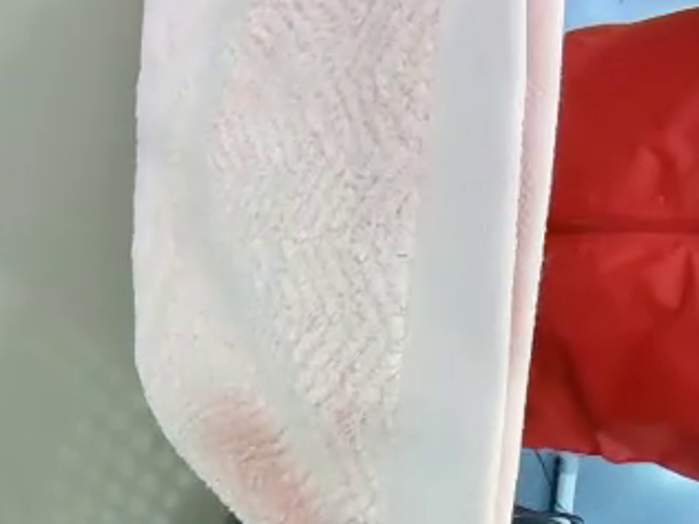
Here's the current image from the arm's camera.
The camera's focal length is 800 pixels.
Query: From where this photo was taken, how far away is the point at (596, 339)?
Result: 592 mm.
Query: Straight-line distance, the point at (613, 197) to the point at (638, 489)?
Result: 1987 mm.
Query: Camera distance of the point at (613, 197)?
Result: 576 mm.
